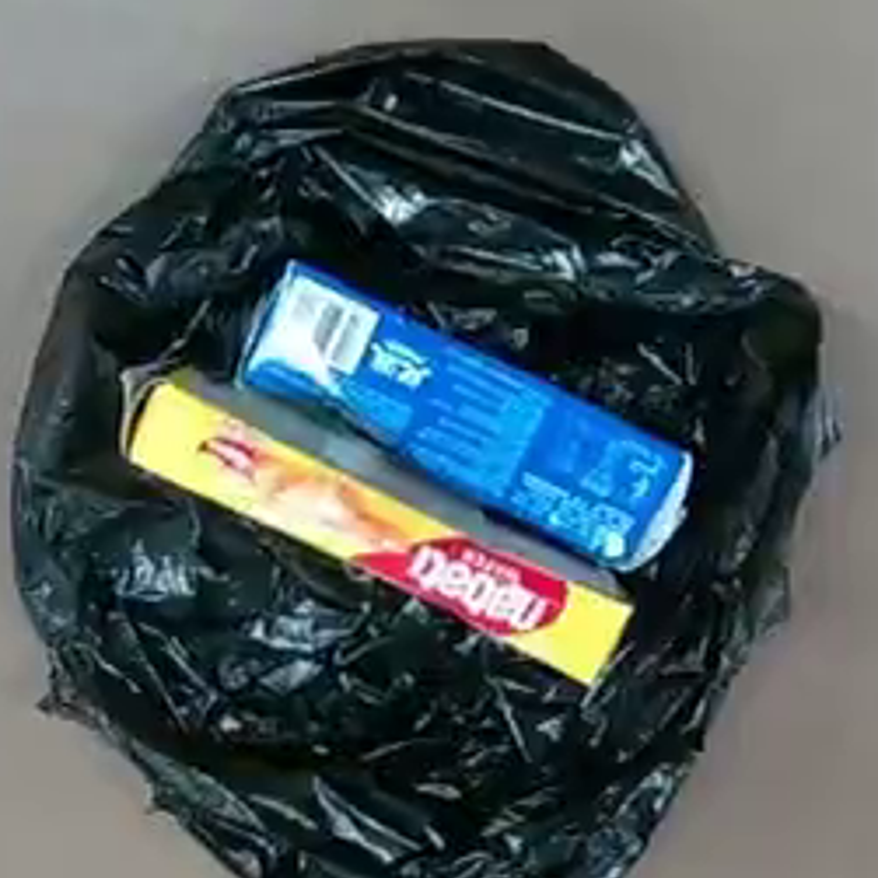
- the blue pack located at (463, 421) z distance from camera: 53.3 cm
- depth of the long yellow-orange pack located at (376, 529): 50.8 cm
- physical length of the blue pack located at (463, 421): 18.5 cm
